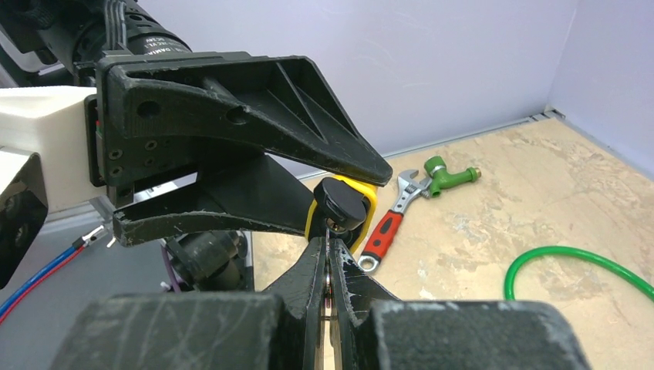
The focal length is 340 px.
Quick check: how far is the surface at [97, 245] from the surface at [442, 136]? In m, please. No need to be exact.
0.78 m
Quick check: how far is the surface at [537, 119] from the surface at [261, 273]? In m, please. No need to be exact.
0.71 m
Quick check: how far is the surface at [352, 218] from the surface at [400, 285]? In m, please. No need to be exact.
0.38 m
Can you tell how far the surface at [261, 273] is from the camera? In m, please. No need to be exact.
0.55 m
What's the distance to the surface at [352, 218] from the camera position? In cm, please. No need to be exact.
16 cm
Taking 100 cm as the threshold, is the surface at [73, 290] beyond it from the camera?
no
